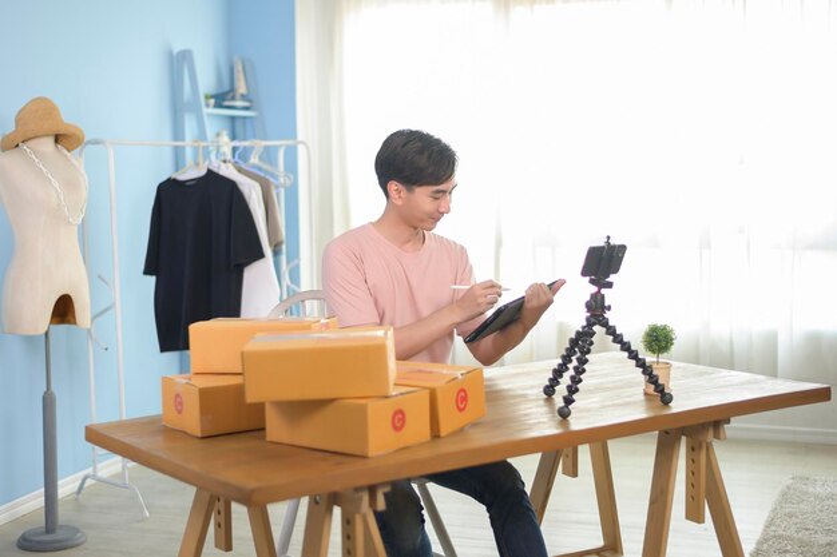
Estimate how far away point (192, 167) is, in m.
4.238
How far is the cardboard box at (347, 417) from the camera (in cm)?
189.5
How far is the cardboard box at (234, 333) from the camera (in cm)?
218.6
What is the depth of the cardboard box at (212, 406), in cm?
208.2
